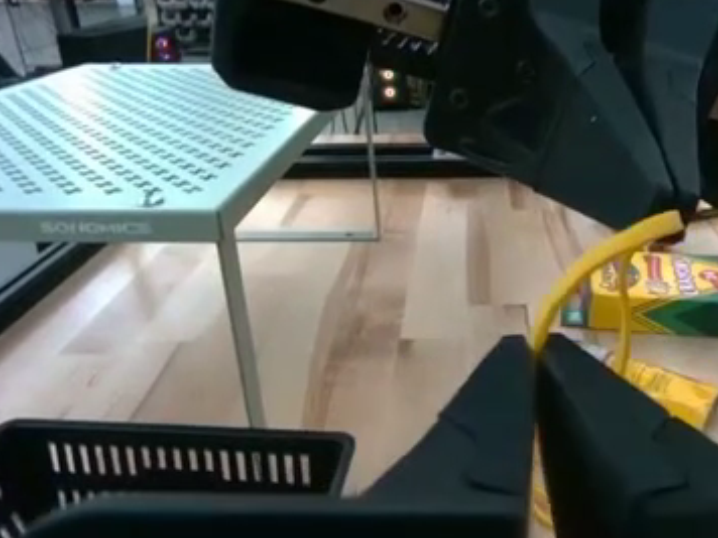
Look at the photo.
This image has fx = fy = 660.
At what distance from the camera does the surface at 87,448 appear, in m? Approximately 0.30 metres
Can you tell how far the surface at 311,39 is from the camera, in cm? Approximately 17 centimetres
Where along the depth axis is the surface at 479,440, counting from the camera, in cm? Approximately 7 centimetres
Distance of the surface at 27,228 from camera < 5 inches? No
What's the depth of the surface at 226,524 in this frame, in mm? Approximately 37 millimetres
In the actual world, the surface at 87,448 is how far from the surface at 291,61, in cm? Approximately 21 centimetres
